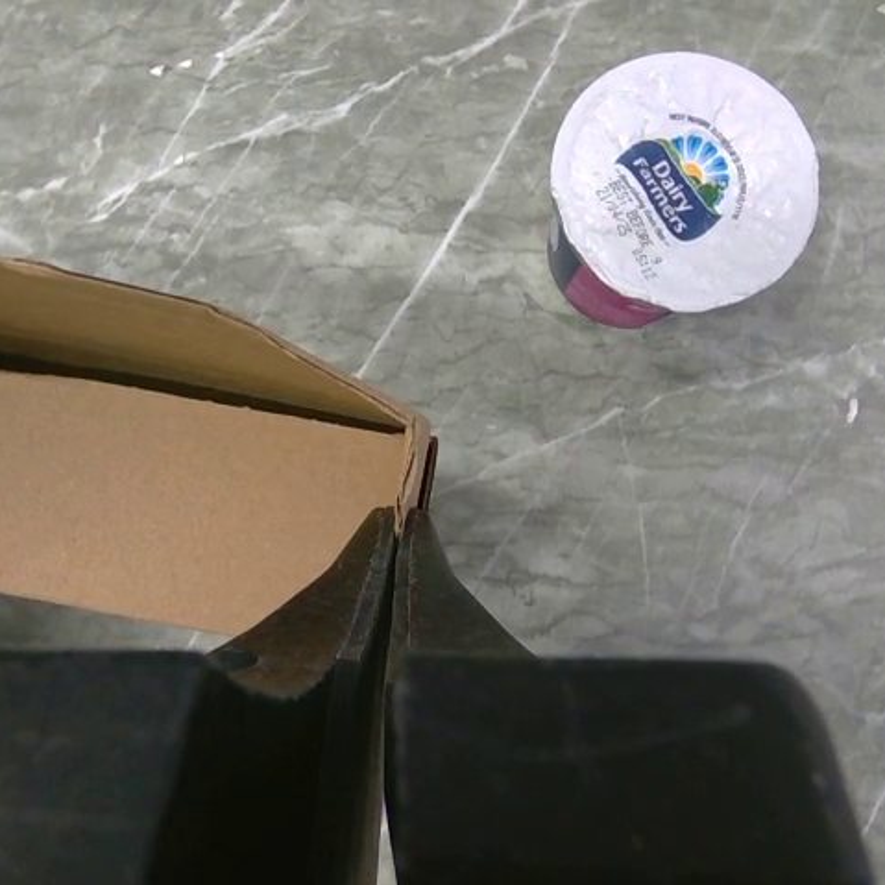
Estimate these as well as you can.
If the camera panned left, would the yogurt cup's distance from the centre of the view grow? Yes.
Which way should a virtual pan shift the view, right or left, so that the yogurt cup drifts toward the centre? Right.
